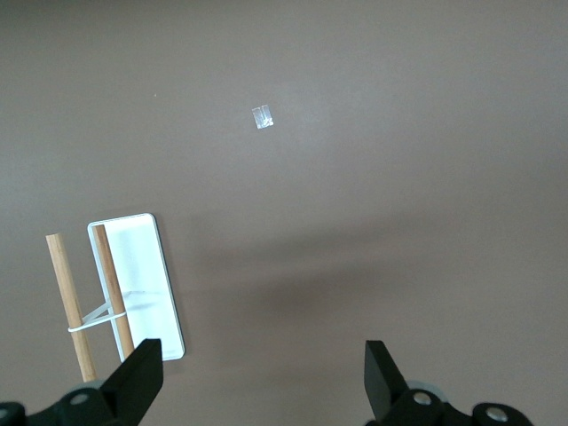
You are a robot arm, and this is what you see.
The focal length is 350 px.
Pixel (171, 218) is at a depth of 53 cm.
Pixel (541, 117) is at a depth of 49 cm.
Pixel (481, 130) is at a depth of 49 cm.
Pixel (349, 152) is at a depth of 51 cm.
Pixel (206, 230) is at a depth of 53 cm.
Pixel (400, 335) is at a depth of 54 cm.
